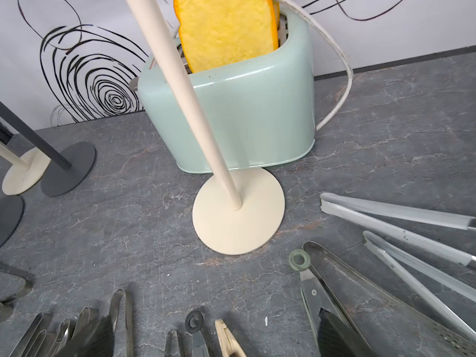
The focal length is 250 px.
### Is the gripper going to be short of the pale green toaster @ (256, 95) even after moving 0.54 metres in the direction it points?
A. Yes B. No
B

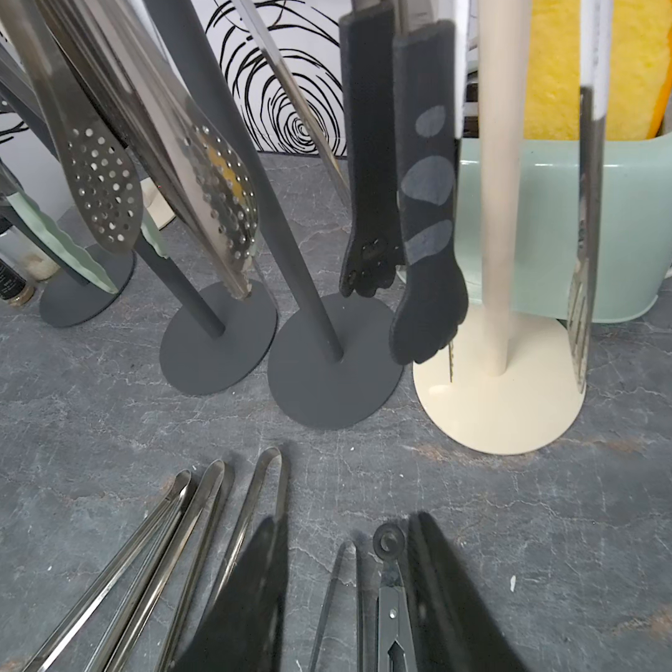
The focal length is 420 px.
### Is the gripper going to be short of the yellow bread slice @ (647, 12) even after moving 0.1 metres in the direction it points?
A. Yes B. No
A

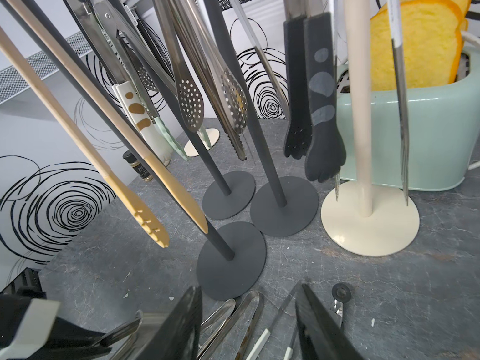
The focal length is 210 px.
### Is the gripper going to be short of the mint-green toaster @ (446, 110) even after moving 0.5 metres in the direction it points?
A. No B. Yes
A

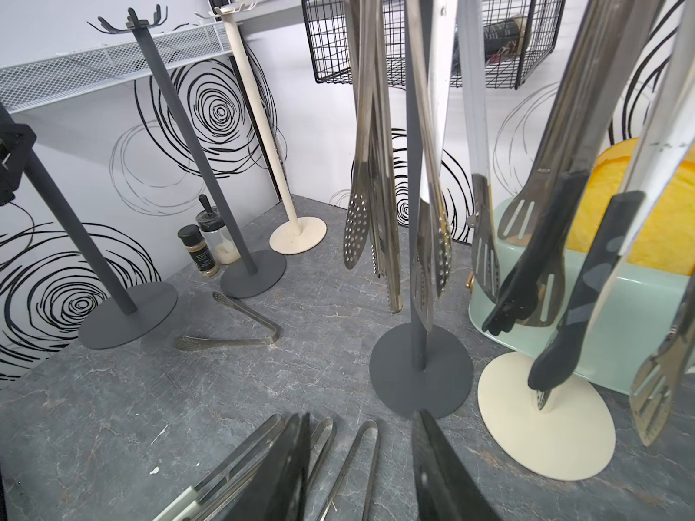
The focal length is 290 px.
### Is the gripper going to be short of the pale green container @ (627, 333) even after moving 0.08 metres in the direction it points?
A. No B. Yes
B

